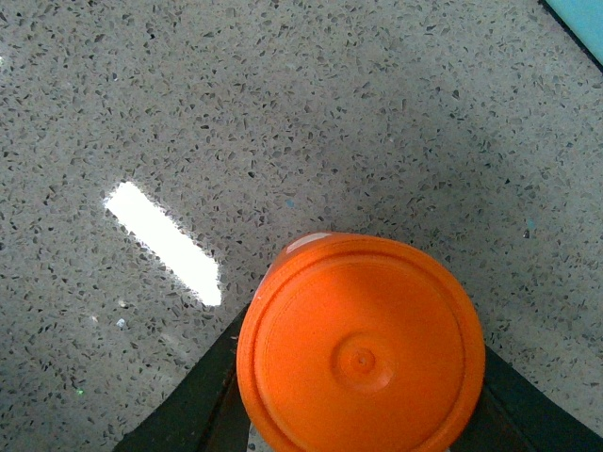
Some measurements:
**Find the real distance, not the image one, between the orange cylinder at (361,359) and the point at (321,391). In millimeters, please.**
roughly 9 millimeters

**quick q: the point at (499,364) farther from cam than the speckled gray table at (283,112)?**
no

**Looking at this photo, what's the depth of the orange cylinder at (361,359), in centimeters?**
roughly 7 centimeters

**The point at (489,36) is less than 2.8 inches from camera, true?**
no

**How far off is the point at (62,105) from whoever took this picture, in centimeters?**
roughly 14 centimeters

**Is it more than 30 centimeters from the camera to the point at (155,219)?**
no

